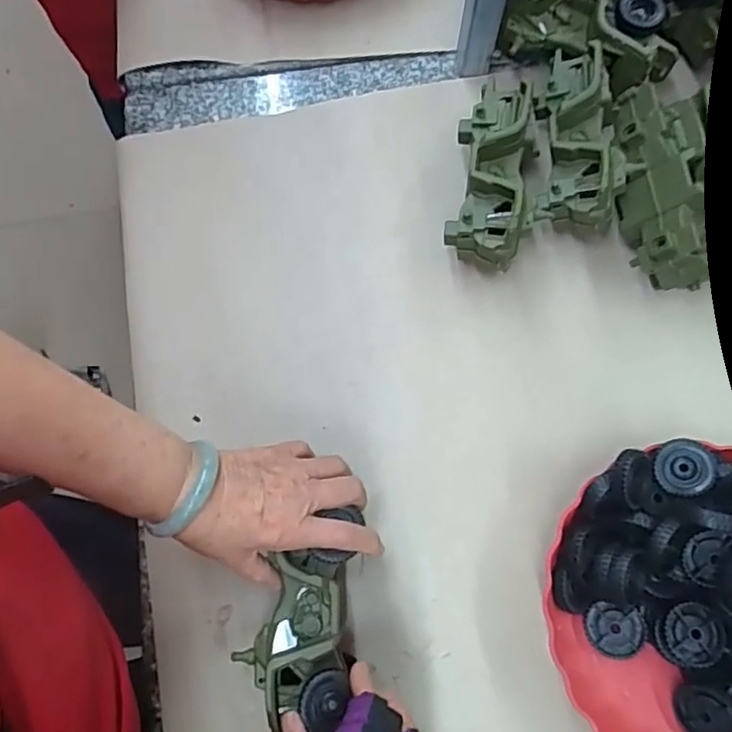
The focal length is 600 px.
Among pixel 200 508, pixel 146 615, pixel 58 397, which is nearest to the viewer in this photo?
pixel 58 397

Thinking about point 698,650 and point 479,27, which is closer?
point 698,650

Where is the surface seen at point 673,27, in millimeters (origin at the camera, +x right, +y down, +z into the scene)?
(317, -349, 620)

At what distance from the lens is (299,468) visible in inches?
16.84

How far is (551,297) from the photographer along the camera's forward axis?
1.856 ft

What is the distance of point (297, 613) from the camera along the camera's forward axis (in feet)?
1.441

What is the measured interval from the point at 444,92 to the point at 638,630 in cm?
54.1

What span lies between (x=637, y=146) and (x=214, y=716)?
603 millimetres

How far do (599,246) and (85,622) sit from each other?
1.709 ft

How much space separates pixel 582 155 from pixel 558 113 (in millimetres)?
53

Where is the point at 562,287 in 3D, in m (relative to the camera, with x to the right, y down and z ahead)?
(0.186, -0.074, 0.568)

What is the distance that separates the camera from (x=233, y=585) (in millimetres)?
499

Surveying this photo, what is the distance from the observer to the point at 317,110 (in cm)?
62.7

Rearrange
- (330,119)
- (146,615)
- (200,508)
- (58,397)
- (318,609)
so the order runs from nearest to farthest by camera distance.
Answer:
(58,397) → (200,508) → (318,609) → (146,615) → (330,119)

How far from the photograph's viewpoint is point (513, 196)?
0.509 metres

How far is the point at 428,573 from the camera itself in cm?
49.0

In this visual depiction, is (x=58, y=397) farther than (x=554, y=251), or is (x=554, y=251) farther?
(x=554, y=251)

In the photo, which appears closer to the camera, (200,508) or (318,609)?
(200,508)

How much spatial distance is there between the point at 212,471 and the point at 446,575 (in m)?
0.218

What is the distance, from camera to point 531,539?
0.485 metres

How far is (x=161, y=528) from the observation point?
378 mm

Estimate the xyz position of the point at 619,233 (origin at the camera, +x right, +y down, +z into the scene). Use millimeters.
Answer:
(237, -125, 563)

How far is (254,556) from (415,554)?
0.142m
